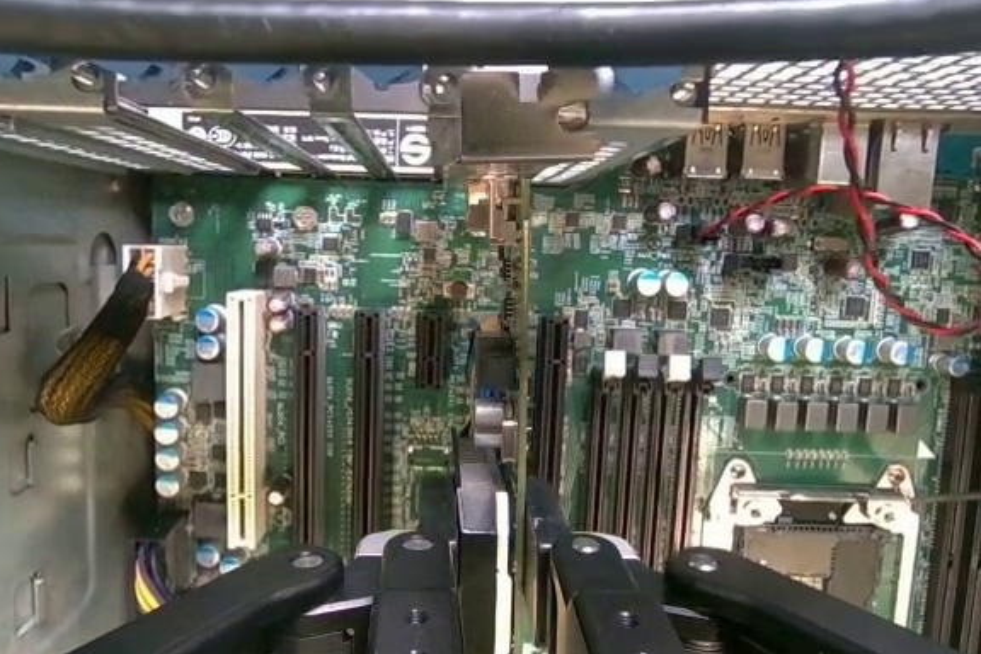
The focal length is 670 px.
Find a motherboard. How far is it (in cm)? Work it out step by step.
Location: (733, 395)
Opposite edges: (156, 358), (950, 402)
Size in the image = sqrt((950 - 156)^2 + (402 - 358)^2) = 795 px
True size: about 27.4 cm
Depth = focal length * true size / size in the image = 670 * 27.4 / 795 = 23.1 cm
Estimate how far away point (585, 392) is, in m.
0.230
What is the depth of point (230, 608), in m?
0.089
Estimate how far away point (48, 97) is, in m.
0.113
